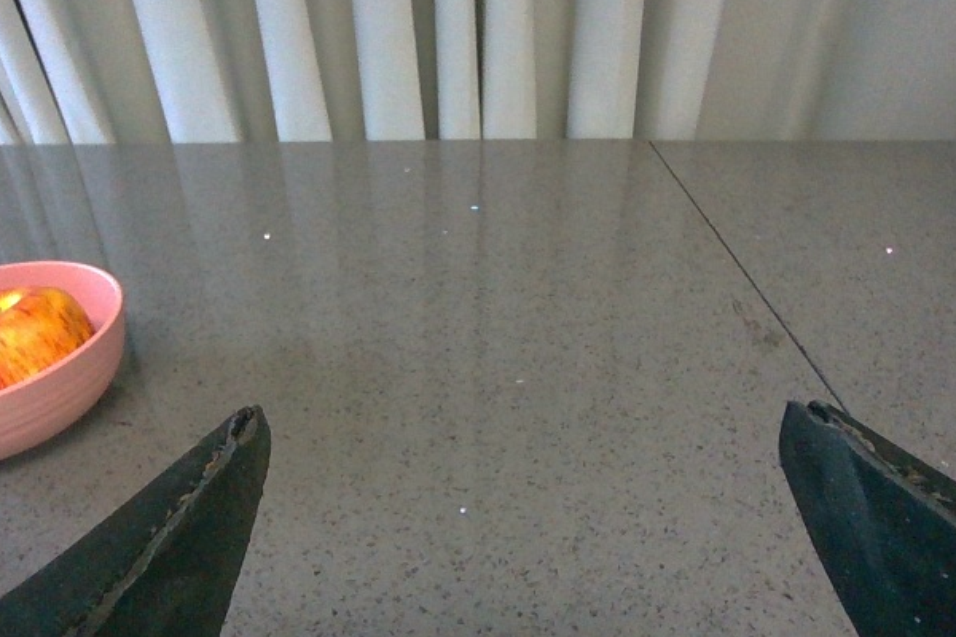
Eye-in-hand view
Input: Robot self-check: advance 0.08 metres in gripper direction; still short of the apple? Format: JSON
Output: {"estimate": true}
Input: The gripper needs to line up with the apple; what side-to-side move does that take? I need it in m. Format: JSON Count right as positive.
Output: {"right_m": -0.226}
